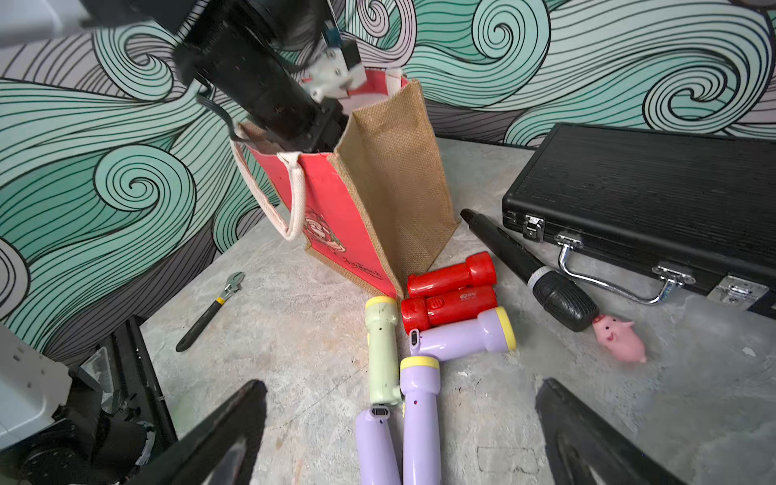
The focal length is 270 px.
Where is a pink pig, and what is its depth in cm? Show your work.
Position in the image: (615, 336)
Edges: (605, 346), (634, 333)
Size in pixels = √((634 − 605)² + (346 − 333)²) = 32 px
True size ≈ 3.1 cm
Distance = focal length × true size / size in pixels = 270 × 3.1 / 32 = 26.2 cm
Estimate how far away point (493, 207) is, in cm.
47.1
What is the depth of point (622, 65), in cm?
40.9
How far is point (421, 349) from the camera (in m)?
0.33
